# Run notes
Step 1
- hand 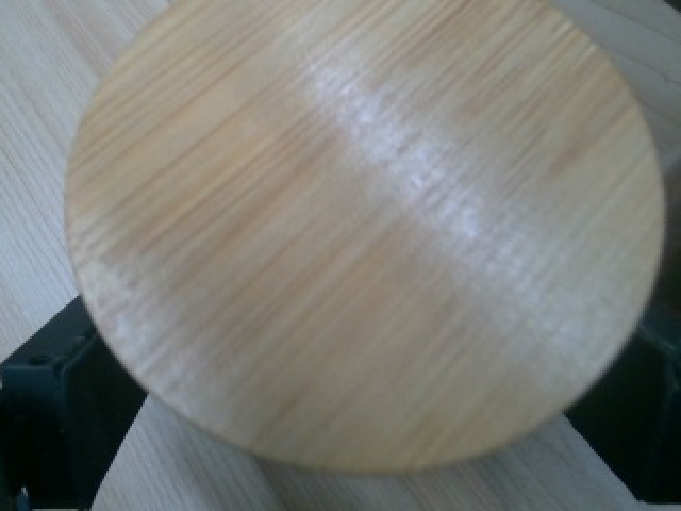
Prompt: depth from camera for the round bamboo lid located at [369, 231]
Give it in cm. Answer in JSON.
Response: {"estimate_cm": 5.1}

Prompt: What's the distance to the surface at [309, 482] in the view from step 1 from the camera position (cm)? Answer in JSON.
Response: {"estimate_cm": 11.9}

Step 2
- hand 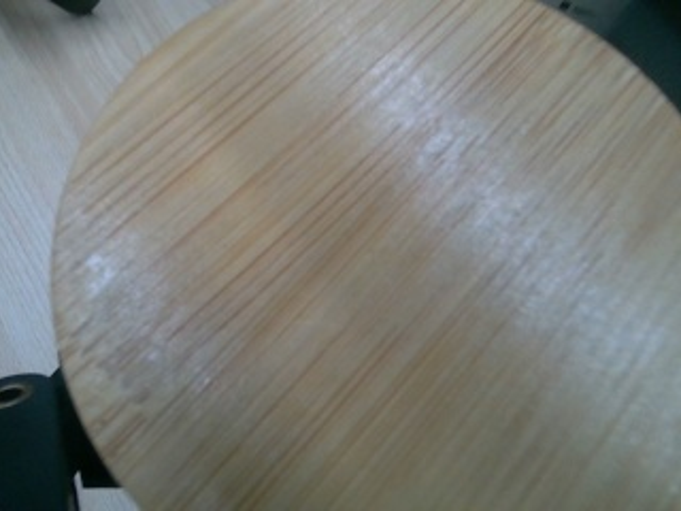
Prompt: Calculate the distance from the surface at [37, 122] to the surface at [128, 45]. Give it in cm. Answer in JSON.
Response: {"estimate_cm": 5.7}

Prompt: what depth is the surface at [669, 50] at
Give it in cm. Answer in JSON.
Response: {"estimate_cm": 26.6}

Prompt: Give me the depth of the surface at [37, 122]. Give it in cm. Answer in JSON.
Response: {"estimate_cm": 19.5}

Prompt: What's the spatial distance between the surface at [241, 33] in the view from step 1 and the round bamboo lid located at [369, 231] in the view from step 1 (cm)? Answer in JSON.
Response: {"estimate_cm": 3.2}

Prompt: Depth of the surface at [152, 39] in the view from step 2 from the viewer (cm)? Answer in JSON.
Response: {"estimate_cm": 21.8}

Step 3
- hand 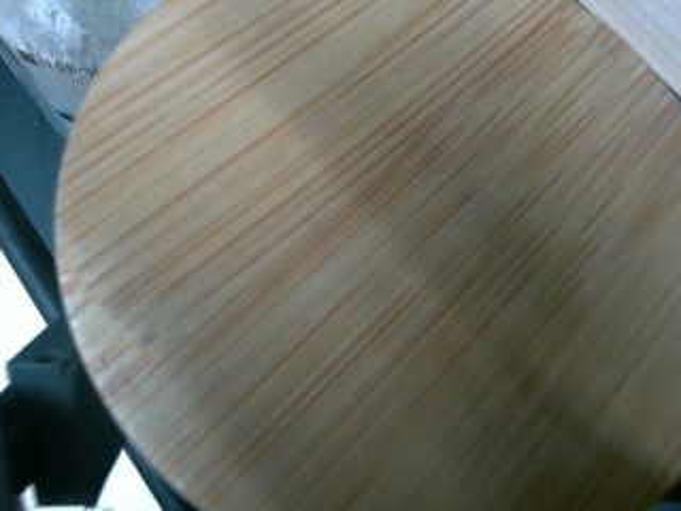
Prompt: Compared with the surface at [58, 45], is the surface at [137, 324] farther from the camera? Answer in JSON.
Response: {"estimate": false}

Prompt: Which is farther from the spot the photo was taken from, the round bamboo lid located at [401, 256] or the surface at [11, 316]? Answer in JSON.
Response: {"estimate": "surface at [11, 316]"}

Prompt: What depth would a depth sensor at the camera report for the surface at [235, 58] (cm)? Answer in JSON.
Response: {"estimate_cm": 4.4}

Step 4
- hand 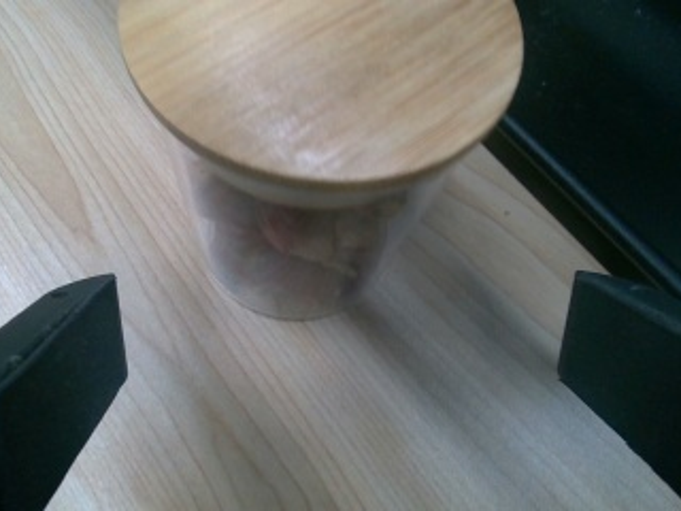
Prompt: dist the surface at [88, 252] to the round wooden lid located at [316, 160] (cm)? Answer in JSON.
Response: {"estimate_cm": 10.7}

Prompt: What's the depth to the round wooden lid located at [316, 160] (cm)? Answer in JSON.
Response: {"estimate_cm": 6.5}

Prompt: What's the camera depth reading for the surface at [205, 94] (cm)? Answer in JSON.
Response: {"estimate_cm": 6.6}

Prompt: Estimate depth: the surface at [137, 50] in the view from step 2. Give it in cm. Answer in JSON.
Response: {"estimate_cm": 21.5}

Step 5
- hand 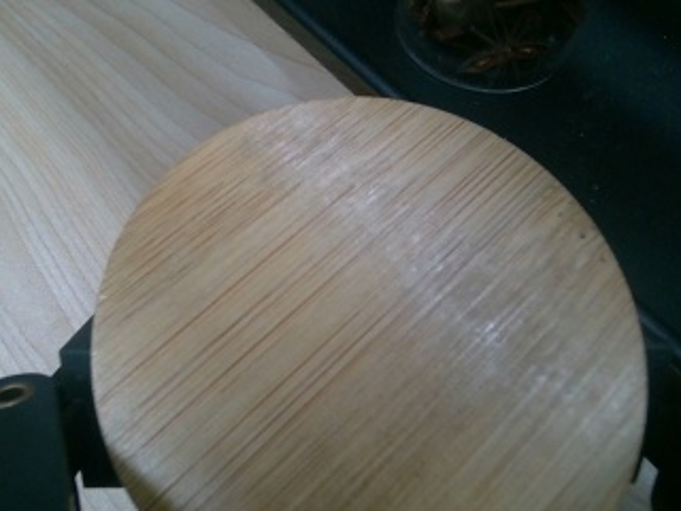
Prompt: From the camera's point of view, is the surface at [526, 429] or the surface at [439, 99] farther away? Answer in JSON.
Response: {"estimate": "surface at [439, 99]"}

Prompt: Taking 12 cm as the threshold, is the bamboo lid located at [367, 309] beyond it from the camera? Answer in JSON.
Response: {"estimate": false}

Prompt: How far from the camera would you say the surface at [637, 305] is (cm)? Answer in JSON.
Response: {"estimate_cm": 14.0}

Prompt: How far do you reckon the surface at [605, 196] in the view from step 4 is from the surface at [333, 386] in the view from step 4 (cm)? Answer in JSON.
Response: {"estimate_cm": 10.7}

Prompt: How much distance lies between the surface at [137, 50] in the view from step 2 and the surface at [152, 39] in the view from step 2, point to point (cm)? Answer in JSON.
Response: {"estimate_cm": 0.9}

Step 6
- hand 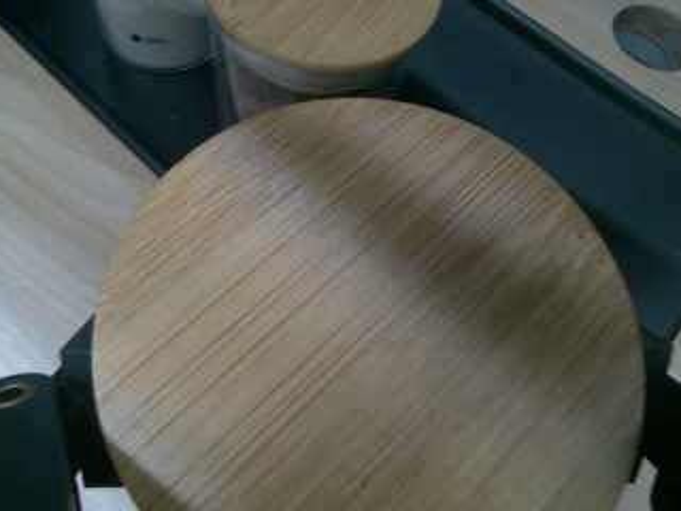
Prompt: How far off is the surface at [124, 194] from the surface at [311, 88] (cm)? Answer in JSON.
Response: {"estimate_cm": 11.7}

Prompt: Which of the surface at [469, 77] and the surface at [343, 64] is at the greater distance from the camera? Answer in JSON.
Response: {"estimate": "surface at [469, 77]"}

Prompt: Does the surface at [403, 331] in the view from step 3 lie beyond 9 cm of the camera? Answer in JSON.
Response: {"estimate": false}

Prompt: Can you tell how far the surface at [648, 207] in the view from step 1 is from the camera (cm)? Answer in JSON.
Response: {"estimate_cm": 5.3}

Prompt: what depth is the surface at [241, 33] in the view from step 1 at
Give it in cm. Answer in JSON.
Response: {"estimate_cm": 5.9}

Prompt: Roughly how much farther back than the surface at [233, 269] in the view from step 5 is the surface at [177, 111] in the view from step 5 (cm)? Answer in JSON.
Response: {"estimate_cm": 11.8}

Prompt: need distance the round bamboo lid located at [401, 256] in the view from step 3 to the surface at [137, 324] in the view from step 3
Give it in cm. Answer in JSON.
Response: {"estimate_cm": 2.3}

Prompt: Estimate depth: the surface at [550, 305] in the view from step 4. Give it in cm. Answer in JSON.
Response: {"estimate_cm": 15.8}

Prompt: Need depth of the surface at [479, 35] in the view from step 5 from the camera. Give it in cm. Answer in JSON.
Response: {"estimate_cm": 15.4}

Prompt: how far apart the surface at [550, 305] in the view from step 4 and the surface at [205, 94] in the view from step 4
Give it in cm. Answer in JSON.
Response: {"estimate_cm": 13.4}

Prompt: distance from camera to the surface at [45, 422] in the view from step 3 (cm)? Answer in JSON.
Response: {"estimate_cm": 5.5}

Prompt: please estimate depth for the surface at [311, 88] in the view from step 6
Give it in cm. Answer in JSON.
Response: {"estimate_cm": 12.7}

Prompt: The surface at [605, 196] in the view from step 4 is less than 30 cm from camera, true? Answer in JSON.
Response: {"estimate": true}

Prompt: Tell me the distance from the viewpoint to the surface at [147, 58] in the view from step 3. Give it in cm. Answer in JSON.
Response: {"estimate_cm": 4.3}

